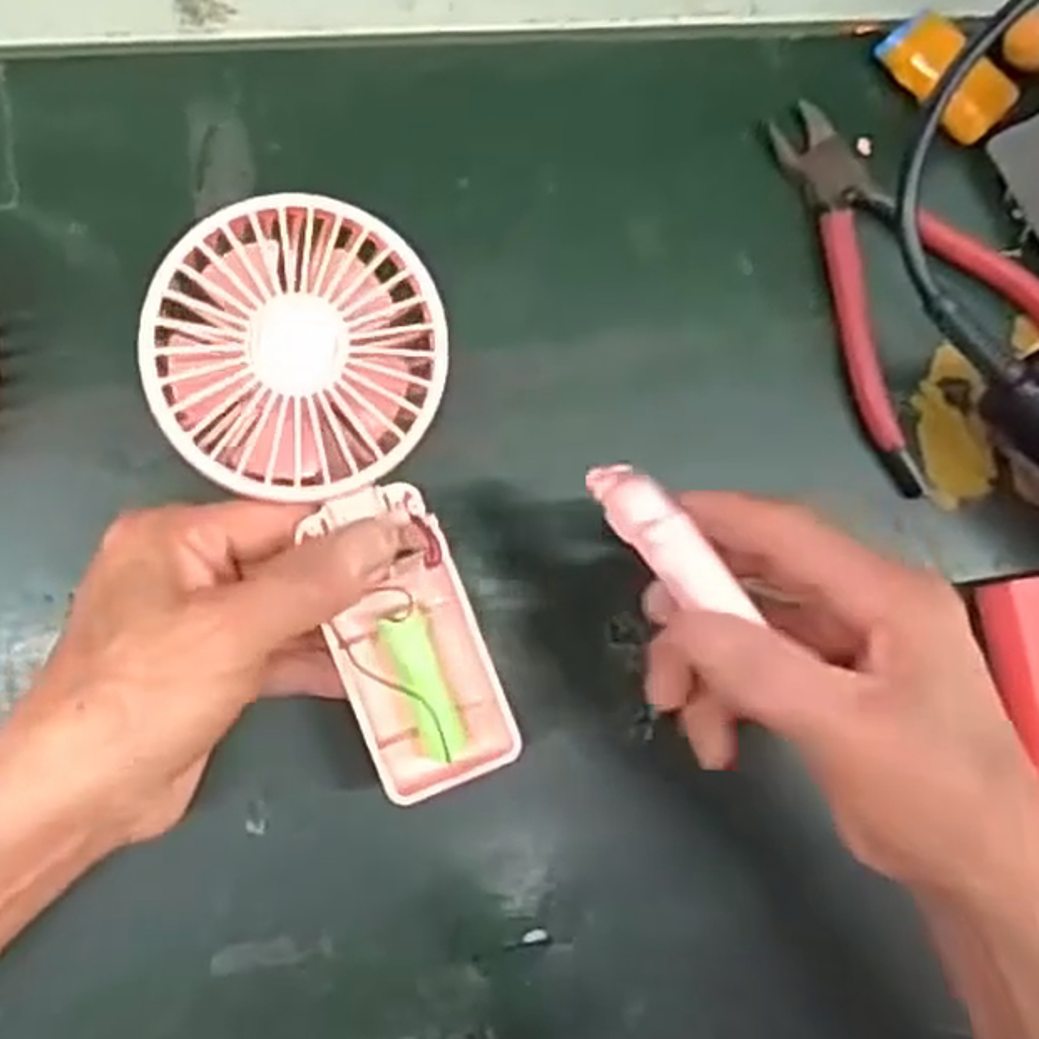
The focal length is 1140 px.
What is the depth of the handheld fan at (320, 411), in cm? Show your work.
Edge pixels: (194, 225), (521, 753)
Real size ≈ 19.0 cm
Size in the image = √((521 − 194)² + (753 − 225)²) = 621 px
Depth = focal length × real size / size in the image = 1140 × 19.0 / 621 = 34.9 cm
